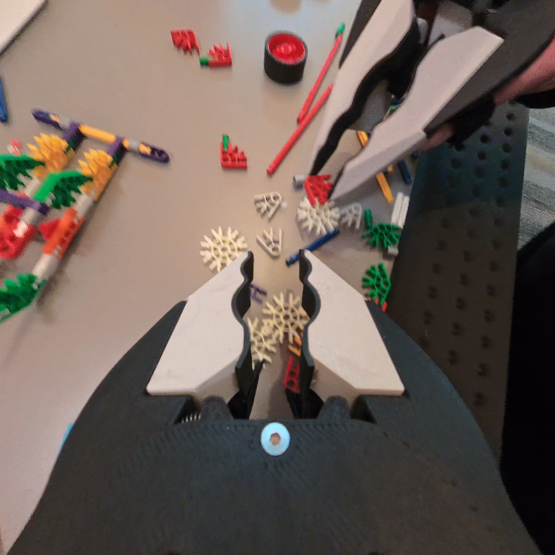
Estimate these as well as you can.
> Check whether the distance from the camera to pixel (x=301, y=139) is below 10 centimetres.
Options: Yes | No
No
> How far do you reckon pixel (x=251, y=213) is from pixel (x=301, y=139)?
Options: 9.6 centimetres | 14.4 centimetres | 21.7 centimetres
9.6 centimetres
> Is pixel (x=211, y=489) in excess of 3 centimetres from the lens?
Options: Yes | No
Yes
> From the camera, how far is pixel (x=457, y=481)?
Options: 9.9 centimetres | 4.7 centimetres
4.7 centimetres
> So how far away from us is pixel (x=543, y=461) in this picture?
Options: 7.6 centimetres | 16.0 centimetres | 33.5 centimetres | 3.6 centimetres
16.0 centimetres
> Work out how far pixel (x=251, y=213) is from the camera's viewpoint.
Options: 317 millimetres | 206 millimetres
206 millimetres
